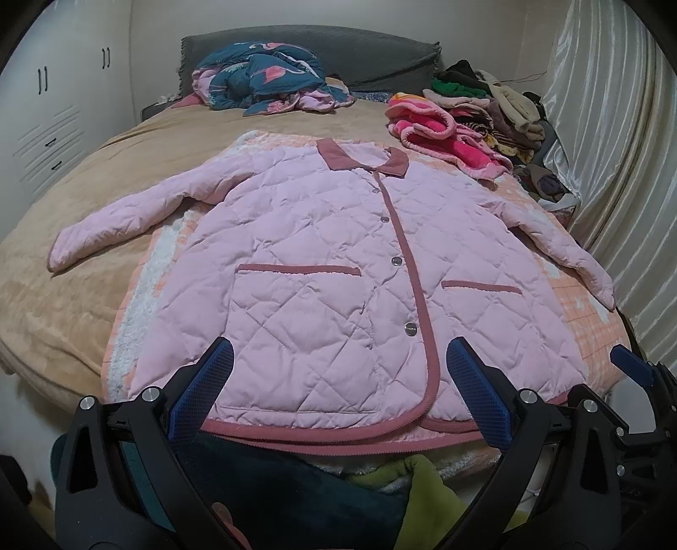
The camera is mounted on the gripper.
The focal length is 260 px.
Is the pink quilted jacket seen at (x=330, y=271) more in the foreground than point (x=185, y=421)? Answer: no
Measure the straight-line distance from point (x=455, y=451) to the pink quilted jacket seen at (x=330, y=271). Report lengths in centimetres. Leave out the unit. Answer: 26.3
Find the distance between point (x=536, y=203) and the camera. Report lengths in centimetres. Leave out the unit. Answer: 65.4
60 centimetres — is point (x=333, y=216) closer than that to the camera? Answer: yes
